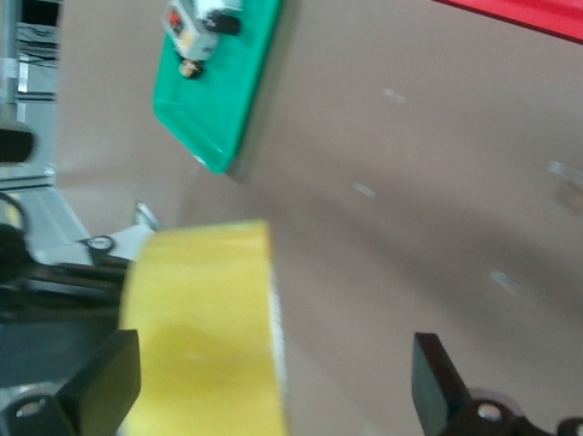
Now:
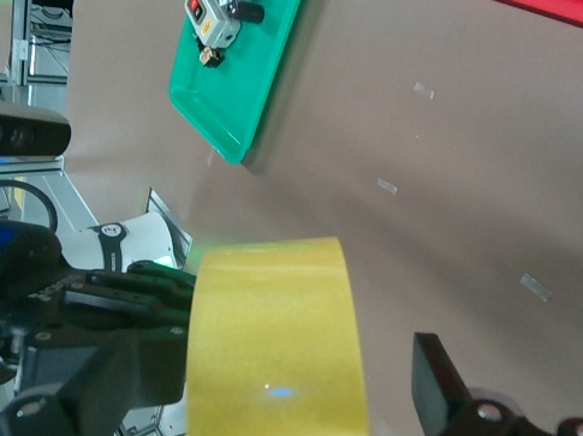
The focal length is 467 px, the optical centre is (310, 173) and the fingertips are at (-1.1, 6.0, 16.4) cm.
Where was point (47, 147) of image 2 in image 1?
[11, 153]
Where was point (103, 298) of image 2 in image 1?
[64, 284]
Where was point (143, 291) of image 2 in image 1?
[102, 278]
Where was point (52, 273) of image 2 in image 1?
[18, 266]
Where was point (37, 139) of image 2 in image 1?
[1, 147]
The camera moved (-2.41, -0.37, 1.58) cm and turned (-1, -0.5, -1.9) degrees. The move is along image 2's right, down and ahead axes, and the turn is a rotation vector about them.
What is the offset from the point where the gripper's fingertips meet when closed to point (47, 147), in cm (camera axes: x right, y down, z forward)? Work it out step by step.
Match in image 1: (11, 153)
Lens distortion: small
With the camera's turn undone = (11, 153) rotated by (1, 0.5, 1.9) degrees = (17, 135)
Parallax in x = 17 - 47 = -30 px
Pixels from centre = 17 - 310 = -293 px
Depth = (focal length · move right - pixels from centre · move ahead) / parallax = (467 · (-2.41) - (-293) · 1.58) / (-30) = (-1125.47 - (-462.94)) / (-30) = -662.53 / (-30) = 22.1 cm
Right of the camera ≈ -12.6 cm
Down from the camera ≈ -1.3 cm
Offset = (right, down, depth) - fingertips = (-12.6, -1.3, 22.1) - (-1.1, 6.0, 16.4) = (-11.5, -7.3, 5.7) cm
Is that point where the fingertips would close? no
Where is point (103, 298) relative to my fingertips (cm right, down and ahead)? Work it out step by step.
Match in image 1: (64, 284)
Lens distortion: small
With the camera's turn undone = (64, 284) rotated by (1, 0.5, 1.9) degrees = (67, 267)
Parallax in x = 67 - 103 = -36 px
Pixels from centre = 67 - 310 = -243 px
Depth = (focal length · move right - pixels from centre · move ahead) / parallax = (467 · (-2.41) - (-243) · 1.58) / (-36) = (-1125.47 - (-383.94)) / (-36) = -741.53 / (-36) = 20.6 cm
Right of the camera = (x - centre x) · depth / focal length = (103 - 310) · 20.6 / 467 = -9.1 cm
Down from the camera = (y - centre y) · depth / focal length = (298 - 173) · 20.6 / 467 = 5.5 cm
Offset = (right, down, depth) - fingertips = (-9.1, 5.5, 20.6) - (-1.1, 6.0, 16.4) = (-8.0, -0.5, 4.2) cm
Is that point where the fingertips would close? no
